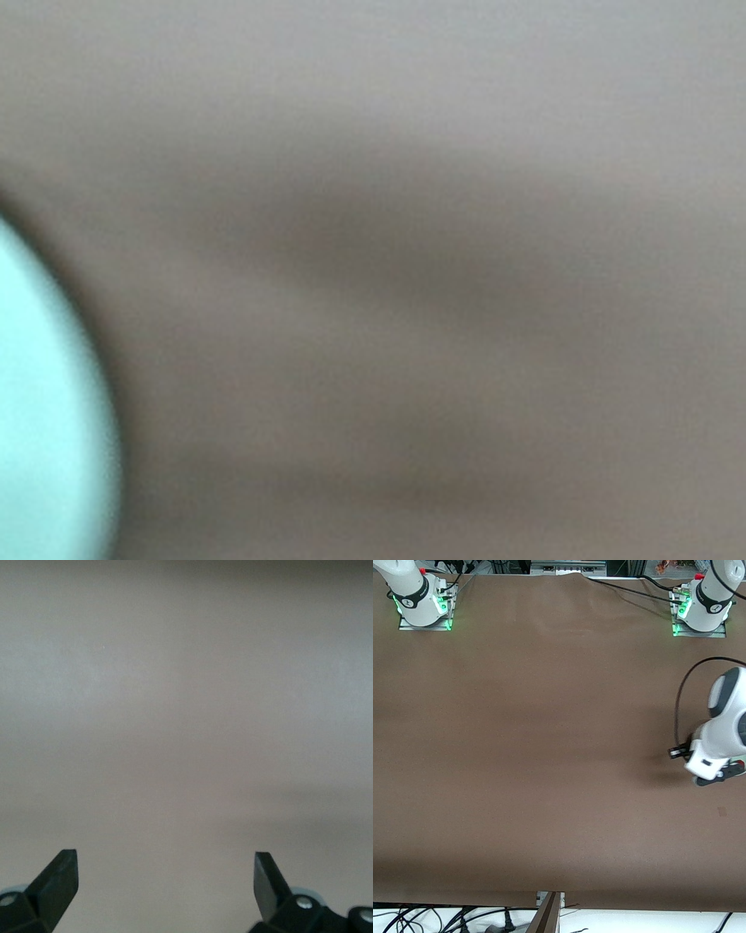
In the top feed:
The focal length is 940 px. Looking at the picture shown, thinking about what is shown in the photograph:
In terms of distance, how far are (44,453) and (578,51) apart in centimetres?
19.6

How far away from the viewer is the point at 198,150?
270mm

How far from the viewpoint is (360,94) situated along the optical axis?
0.864 ft

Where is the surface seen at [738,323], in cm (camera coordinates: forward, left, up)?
(27.1, -10.7, -1.3)

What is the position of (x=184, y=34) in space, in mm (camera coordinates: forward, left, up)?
(263, 52, 67)

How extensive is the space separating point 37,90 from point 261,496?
0.453 feet

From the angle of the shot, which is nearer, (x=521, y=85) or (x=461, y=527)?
(x=521, y=85)

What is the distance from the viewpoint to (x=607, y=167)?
26.4 centimetres

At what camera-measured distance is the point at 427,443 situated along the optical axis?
0.939 feet

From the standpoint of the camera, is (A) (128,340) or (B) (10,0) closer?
(B) (10,0)

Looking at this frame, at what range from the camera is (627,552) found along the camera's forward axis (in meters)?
0.291

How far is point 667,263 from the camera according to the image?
26.9 cm

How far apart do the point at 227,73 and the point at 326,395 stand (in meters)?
0.098

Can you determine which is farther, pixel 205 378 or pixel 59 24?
pixel 205 378

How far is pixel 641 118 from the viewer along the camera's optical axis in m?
0.260

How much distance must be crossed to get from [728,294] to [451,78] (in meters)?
0.102

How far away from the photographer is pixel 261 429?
28.8 centimetres

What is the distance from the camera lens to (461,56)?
0.259 m

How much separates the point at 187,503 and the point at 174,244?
8.4cm

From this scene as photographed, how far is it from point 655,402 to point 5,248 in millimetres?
192

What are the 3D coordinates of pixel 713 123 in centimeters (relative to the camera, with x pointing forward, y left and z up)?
(25.9, -9.5, 4.3)
